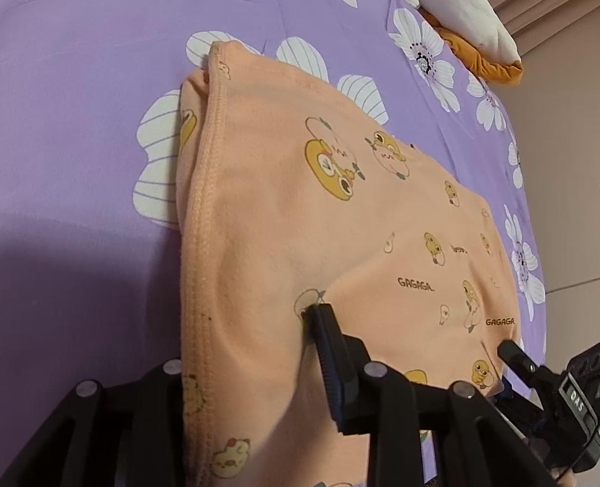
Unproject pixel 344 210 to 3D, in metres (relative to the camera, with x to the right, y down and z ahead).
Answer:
(0.022, -0.017, 0.148)

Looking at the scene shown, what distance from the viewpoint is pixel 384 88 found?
11.46 inches

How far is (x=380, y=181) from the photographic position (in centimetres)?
18.6

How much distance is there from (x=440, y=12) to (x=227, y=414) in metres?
0.841

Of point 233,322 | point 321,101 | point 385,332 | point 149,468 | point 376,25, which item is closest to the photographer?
point 149,468

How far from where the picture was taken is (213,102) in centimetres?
12.1

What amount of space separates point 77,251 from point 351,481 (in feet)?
0.504

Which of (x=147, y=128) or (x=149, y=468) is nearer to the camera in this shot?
(x=149, y=468)

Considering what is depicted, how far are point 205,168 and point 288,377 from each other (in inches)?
3.26

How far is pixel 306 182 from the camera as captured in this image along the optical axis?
13.5 cm

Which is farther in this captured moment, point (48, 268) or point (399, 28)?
point (399, 28)

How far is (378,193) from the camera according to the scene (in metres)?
0.178

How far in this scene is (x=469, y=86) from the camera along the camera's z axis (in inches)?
23.15

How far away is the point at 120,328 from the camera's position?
0.271ft

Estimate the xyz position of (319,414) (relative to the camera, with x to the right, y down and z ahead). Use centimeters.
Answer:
(0.9, 6.9, 10.6)

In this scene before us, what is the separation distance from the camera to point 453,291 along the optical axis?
0.667ft

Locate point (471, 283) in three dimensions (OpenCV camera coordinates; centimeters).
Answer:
(15.3, 3.6, 23.1)

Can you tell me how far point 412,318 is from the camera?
0.534 ft

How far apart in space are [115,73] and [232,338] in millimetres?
133

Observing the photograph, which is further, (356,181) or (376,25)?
(376,25)

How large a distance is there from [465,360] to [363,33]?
42.1 cm

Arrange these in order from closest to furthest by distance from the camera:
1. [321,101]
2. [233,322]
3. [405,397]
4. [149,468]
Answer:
[149,468], [405,397], [233,322], [321,101]

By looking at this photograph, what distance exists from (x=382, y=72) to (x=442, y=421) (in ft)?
1.193
